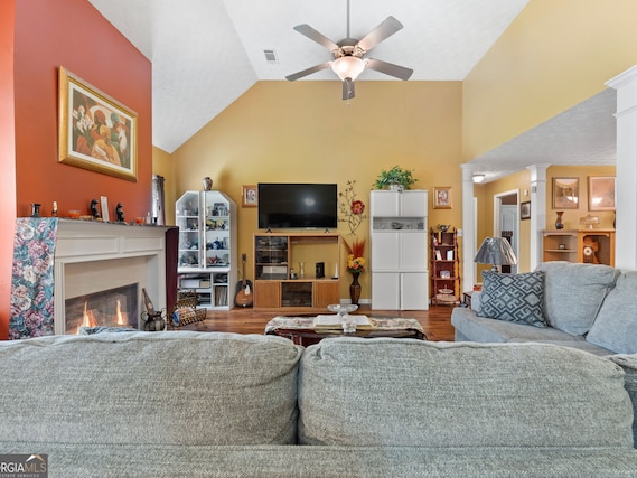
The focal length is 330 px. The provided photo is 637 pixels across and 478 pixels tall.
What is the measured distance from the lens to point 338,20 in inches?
143

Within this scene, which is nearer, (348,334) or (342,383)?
(342,383)

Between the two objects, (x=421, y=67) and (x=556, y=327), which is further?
(x=421, y=67)

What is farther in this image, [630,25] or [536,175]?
[536,175]

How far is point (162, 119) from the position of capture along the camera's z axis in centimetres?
447

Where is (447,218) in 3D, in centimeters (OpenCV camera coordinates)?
(206, -32, 509)

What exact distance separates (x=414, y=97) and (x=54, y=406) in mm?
5479

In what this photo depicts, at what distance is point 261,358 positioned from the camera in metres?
0.71

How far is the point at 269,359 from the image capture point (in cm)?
71

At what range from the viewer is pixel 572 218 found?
4721mm

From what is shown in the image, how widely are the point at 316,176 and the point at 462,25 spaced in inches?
106

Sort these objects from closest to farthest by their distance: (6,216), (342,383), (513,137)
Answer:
(342,383) → (6,216) → (513,137)

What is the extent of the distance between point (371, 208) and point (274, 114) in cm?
213

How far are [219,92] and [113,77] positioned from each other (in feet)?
6.52

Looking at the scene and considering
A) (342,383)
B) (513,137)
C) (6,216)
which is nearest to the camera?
(342,383)

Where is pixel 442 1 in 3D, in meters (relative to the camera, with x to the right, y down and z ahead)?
(1.30, -2.46, 3.33)

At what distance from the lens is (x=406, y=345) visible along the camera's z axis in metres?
0.72

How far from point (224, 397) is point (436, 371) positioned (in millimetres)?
424

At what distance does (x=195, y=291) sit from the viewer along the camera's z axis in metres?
4.91

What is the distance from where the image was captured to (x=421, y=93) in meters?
5.05

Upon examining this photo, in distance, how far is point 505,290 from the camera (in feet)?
8.10

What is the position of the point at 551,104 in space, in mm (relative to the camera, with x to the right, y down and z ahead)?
(2117, -1219, 2857)

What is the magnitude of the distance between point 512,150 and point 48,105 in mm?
4522
